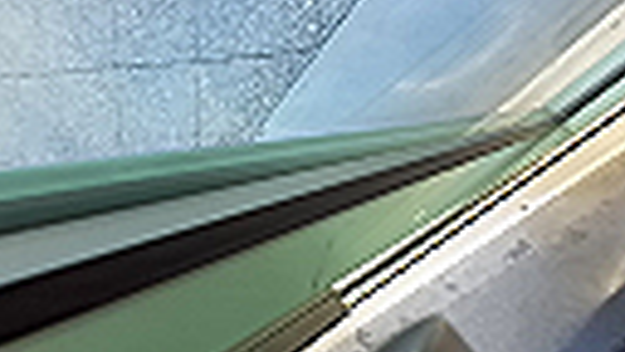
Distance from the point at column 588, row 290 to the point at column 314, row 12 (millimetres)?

850 millimetres.

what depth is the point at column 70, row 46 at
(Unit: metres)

1.422 metres.

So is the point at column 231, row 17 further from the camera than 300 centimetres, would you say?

Nope.

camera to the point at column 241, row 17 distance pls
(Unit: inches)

42.1 inches.

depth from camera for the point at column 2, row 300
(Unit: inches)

4.8 inches.

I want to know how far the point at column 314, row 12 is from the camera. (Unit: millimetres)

991 millimetres.

